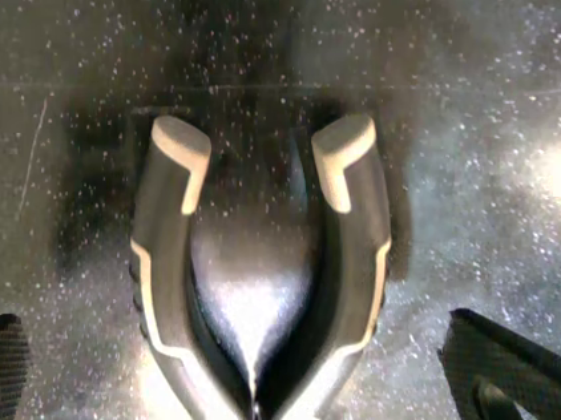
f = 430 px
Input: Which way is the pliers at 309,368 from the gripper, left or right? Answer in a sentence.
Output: To center on the pliers at 309,368, the arm must translate right.
